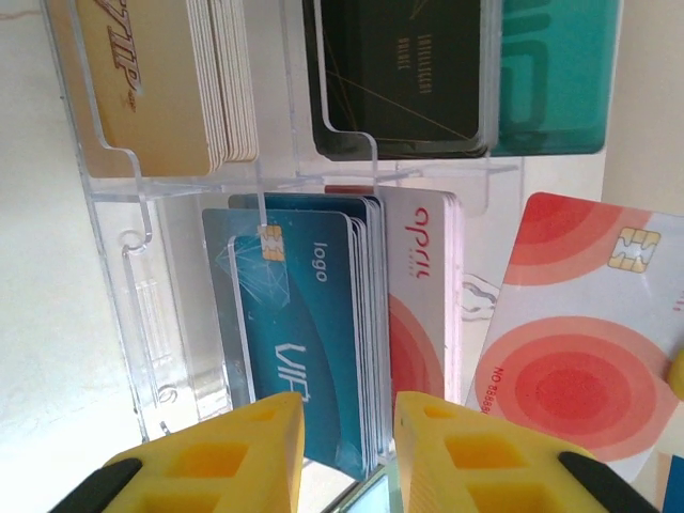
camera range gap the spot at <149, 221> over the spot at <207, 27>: 2 in.
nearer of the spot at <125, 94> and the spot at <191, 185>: The spot at <125, 94>.
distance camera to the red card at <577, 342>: 4 in.
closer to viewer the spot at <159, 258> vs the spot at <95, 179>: The spot at <95, 179>.
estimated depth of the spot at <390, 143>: 5 in.
